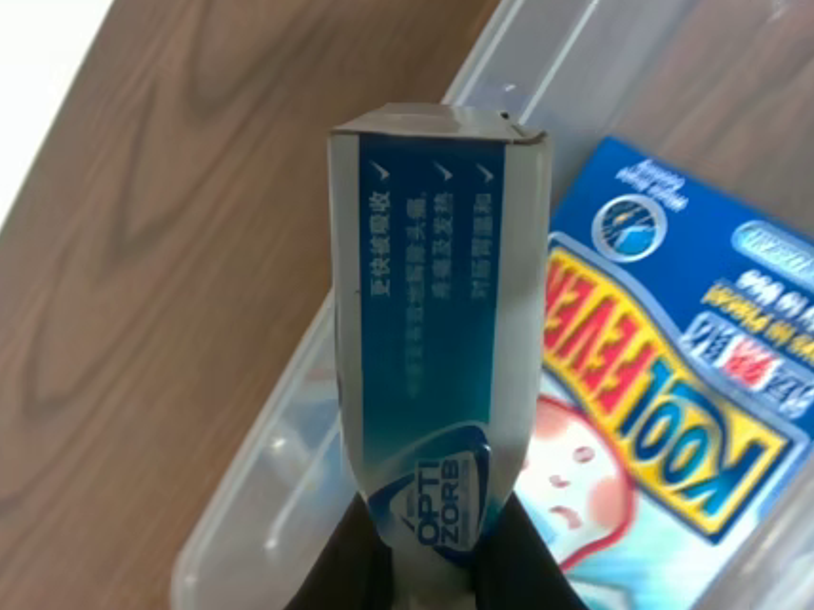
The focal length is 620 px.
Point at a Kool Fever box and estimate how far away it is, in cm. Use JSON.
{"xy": [700, 400], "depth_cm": 18.2}
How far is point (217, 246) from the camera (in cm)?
31.0
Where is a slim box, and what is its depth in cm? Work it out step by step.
Position in the image: (425, 324)
Edges: (335, 349), (539, 349)
Apparent size = 539 − 335 = 204 px
True size ≈ 2.3 cm
Distance from the camera = focal length × true size ÷ apparent size = 620 × 2.3 ÷ 204 = 7.0 cm
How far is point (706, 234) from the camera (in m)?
0.185
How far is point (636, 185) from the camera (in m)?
0.196
